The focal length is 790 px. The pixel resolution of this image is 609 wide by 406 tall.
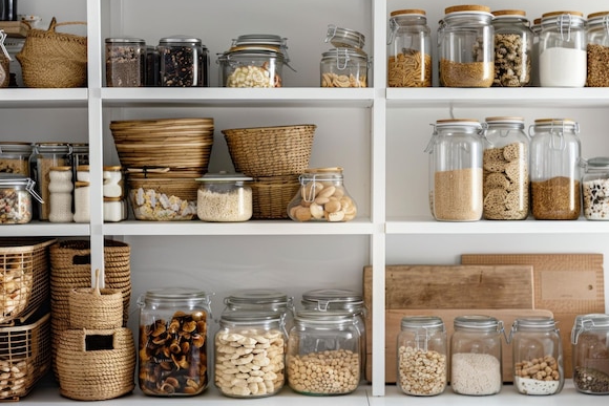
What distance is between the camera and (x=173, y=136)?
218 centimetres

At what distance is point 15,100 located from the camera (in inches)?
81.8

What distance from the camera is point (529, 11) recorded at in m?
2.38

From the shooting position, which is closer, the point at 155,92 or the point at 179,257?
the point at 155,92

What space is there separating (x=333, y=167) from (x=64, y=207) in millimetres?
786

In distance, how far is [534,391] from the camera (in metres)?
2.14

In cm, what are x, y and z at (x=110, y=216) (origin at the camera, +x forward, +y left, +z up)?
(213, 52, -4)

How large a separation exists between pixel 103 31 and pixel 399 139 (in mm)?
941

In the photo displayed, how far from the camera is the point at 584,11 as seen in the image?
2.38 m

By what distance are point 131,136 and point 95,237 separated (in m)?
0.30

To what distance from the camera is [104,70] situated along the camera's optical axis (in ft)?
8.01

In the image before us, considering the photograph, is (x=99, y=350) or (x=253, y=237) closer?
(x=99, y=350)

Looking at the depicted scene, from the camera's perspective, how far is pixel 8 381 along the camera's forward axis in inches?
80.7

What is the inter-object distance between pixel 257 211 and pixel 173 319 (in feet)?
1.25

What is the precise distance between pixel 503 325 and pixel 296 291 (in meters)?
0.62

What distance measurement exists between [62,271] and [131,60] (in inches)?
24.0

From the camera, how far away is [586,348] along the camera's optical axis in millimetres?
2168

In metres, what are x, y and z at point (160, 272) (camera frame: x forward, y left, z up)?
(2.43, 0.44, -0.21)

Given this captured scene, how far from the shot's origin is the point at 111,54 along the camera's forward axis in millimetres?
2107

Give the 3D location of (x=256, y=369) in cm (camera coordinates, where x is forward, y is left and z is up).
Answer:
(208, 13, -44)
